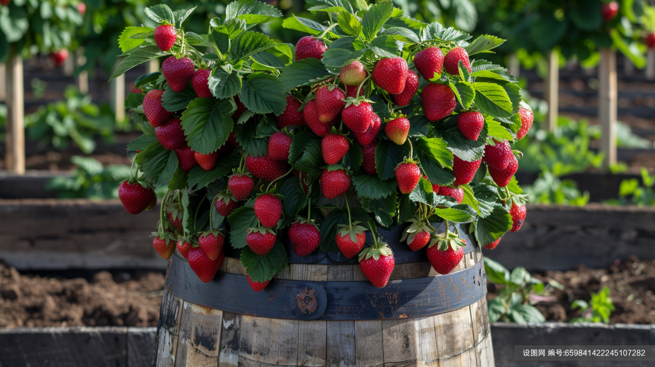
Q: Which is the closer of the two, the ripe red strawberry seen at (377, 264) or the wooden stake seen at (15, 112)? Reply in plain English.
A: Looking at the ripe red strawberry seen at (377, 264) and the wooden stake seen at (15, 112), what sits nearer the lens is the ripe red strawberry.
Q: How far apart, point to point, are the ripe red strawberry seen at (377, 264) and the wooden barrel seen at (328, 314)? Reply in plain English.
A: The Euclidean distance from the ripe red strawberry seen at (377, 264) to the wooden barrel seen at (328, 314) measures 9.1 centimeters.
Q: So how far is the green strawberry leaf seen at (208, 123) from the wooden stake seen at (15, 112)? Reply in plain English.
A: A string stretched from the green strawberry leaf seen at (208, 123) to the wooden stake seen at (15, 112) would measure 202.5 centimeters.
Q: What's the end-to-end length of the metal barrel band seen at (331, 295)? Reply in plain English.
A: The object referred to as the metal barrel band seen at (331, 295) is roughly 39.4 centimeters long.
Q: Does the width of the green strawberry leaf seen at (208, 123) exceed 3 centimeters?
A: Yes
